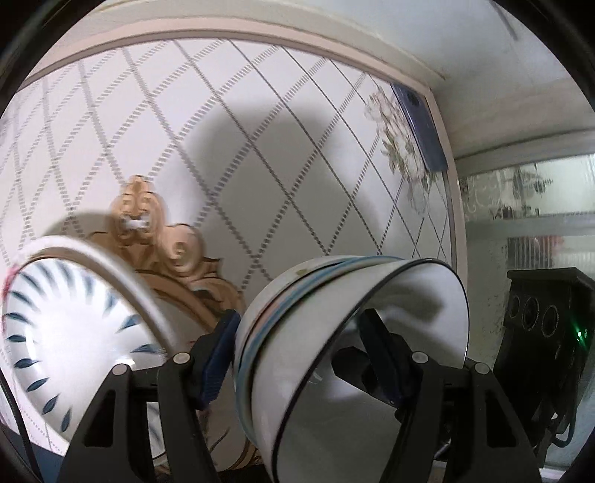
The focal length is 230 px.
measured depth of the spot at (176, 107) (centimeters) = 15.4
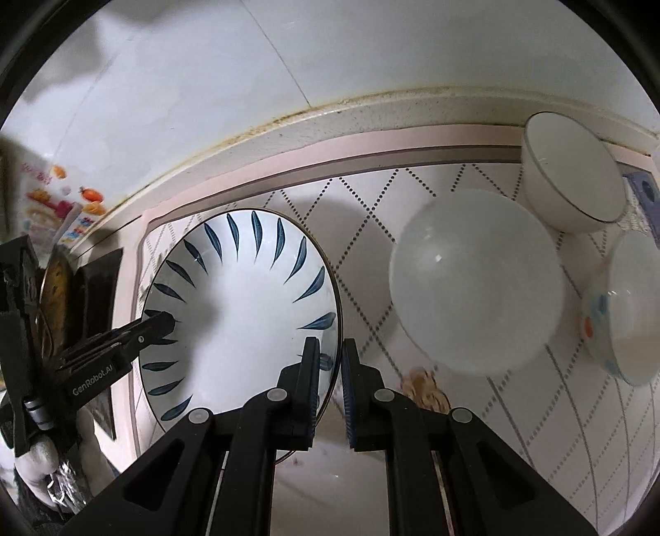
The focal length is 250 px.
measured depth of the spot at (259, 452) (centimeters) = 5.2
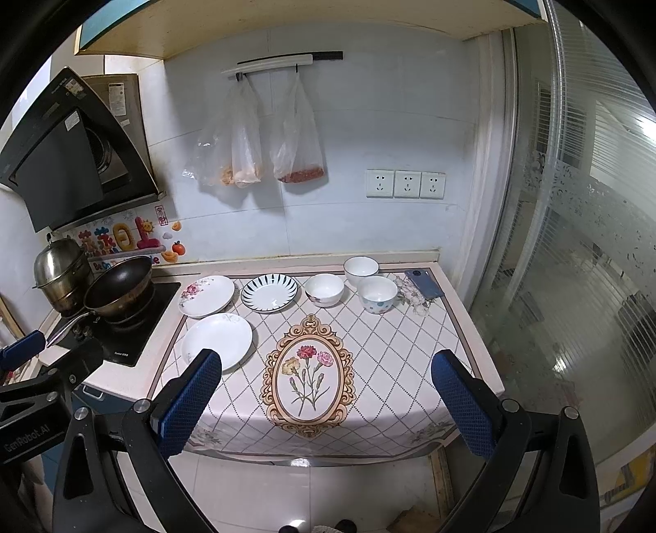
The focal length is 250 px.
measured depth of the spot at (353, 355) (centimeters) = 60.3
